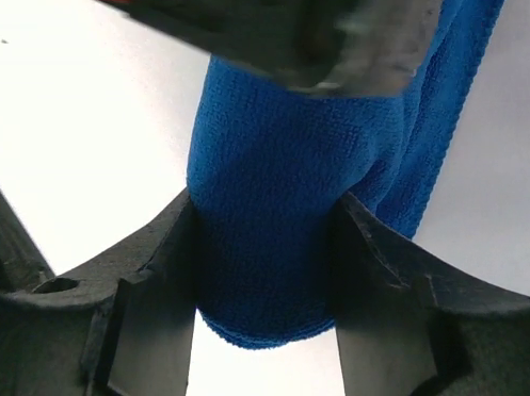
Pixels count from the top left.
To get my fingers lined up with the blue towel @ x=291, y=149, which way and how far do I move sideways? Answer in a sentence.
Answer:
Seen from the wrist camera, the blue towel is offset from the fingertips by 0.6 cm to the right.
